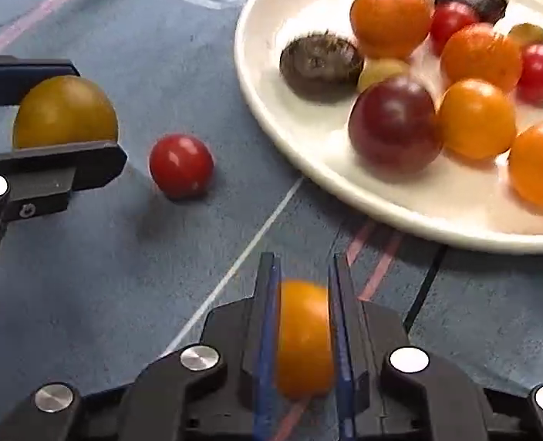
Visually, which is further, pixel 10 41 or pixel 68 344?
pixel 10 41

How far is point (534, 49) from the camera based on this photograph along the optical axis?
214 millimetres

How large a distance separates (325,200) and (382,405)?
0.464 feet

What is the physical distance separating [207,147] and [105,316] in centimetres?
8.7

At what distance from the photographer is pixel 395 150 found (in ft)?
0.613

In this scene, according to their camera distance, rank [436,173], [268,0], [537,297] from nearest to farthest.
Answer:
1. [537,297]
2. [436,173]
3. [268,0]

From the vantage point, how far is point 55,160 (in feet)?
0.416

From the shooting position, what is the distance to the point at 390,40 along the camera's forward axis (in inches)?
9.04

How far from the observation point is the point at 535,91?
0.708 ft

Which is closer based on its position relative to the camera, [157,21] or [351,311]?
[351,311]

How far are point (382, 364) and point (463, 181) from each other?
0.466ft

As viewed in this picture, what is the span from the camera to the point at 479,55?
0.201 metres

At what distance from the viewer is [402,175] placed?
20.5cm

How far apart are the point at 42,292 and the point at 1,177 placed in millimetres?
97

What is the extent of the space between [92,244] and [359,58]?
0.158 meters

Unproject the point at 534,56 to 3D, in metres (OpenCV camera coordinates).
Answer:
(0.139, -0.083, 0.212)

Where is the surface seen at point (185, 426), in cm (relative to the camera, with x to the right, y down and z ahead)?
(-1.4, 3.3, 7.0)

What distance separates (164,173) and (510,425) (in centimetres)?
16.7

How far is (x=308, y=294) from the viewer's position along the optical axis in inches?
5.99

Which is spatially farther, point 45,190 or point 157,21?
point 157,21

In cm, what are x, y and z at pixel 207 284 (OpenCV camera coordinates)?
(-2.6, 2.7, 19.2)

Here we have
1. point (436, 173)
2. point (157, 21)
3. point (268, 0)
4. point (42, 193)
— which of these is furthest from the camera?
point (157, 21)

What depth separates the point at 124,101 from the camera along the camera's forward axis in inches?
10.03
